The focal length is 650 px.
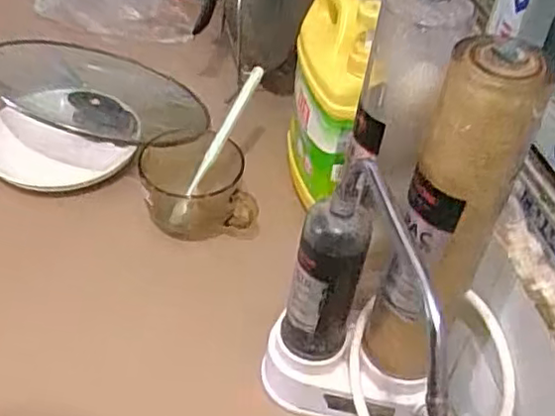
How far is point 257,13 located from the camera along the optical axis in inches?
34.55

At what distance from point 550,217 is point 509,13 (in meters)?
0.147

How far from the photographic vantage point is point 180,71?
35.51 inches

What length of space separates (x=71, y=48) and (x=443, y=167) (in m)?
0.629

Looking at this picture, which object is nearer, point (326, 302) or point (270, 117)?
point (326, 302)

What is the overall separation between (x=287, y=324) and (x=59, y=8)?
753mm

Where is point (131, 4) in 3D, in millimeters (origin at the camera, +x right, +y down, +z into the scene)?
(-220, -307, 969)

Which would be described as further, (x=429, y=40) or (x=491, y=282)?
(x=491, y=282)

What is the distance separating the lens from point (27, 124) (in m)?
0.766

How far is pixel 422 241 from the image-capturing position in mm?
407

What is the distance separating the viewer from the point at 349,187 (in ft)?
1.359

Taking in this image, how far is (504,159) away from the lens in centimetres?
36.4

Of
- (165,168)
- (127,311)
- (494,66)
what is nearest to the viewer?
(494,66)

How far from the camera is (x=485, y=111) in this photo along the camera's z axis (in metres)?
0.347

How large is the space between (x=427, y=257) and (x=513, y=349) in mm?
101

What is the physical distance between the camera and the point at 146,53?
0.921m

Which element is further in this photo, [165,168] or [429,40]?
[165,168]

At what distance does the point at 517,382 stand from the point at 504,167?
0.170 metres

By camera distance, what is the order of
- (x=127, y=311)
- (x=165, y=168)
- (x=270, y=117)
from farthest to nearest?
(x=127, y=311) > (x=270, y=117) > (x=165, y=168)

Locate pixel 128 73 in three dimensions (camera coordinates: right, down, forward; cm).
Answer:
(-20.4, -18.4, 87.9)

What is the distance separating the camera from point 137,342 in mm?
1305

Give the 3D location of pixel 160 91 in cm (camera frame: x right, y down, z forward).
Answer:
(-15.7, -15.5, 85.9)

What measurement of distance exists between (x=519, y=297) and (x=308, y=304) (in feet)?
0.470
